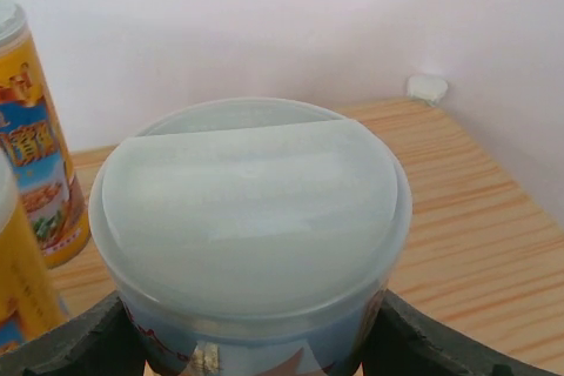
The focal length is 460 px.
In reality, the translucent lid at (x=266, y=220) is 2.3 in wide.
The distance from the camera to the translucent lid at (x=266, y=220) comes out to 3.4 in.
